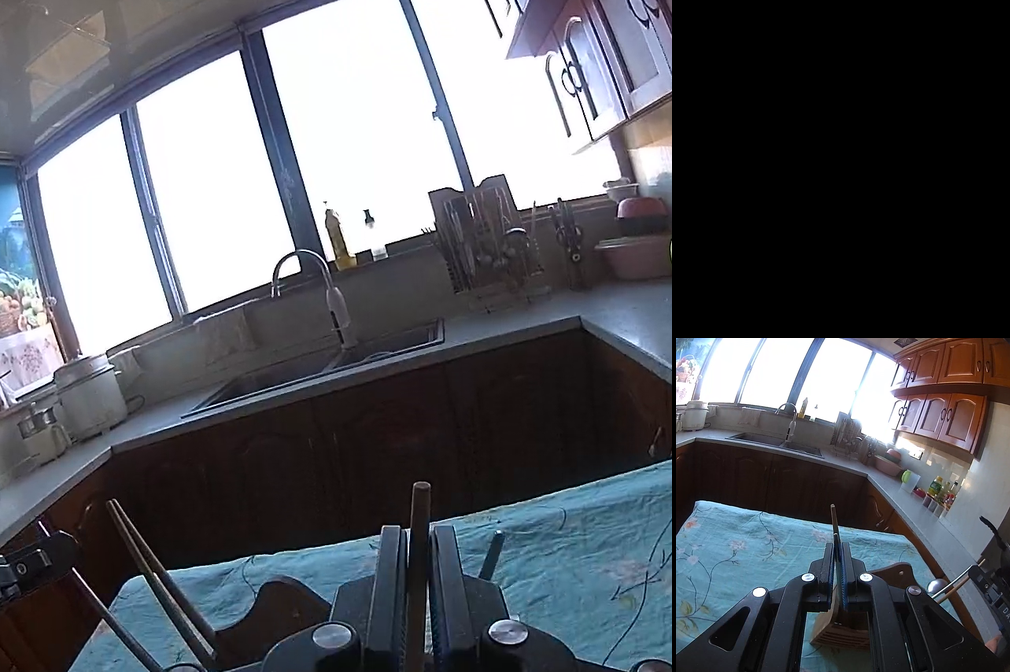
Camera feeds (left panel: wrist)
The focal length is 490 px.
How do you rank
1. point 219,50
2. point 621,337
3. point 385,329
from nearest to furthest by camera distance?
1. point 621,337
2. point 385,329
3. point 219,50

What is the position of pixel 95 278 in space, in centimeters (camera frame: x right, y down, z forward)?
(-117.3, -31.7, 215.1)

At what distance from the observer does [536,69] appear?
60.40 inches

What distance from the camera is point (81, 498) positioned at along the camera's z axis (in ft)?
4.00

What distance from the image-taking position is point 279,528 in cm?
133.3

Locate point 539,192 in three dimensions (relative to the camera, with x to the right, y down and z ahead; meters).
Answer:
(0.749, -0.575, 1.687)

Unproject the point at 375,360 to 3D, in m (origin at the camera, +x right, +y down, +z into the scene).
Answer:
(0.106, 0.064, 1.290)

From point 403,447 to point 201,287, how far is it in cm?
124.8

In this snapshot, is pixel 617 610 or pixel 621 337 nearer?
pixel 617 610

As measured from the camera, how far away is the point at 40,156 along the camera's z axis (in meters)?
2.08

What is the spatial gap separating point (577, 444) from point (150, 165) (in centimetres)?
204.4

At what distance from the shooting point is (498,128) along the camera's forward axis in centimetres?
170.0

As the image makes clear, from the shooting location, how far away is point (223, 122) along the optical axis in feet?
6.32

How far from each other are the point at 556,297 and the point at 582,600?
1.21m

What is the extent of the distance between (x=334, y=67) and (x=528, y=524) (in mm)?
1910

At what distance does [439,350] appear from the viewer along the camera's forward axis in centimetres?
115.2

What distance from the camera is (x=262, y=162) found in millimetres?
1920

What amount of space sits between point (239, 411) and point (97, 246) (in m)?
1.39

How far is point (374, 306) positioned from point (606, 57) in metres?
1.10

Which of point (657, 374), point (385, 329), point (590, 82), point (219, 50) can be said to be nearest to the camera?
point (657, 374)

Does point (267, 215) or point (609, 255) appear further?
point (267, 215)

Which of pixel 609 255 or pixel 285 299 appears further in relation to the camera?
pixel 285 299

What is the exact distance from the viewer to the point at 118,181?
80.68 inches
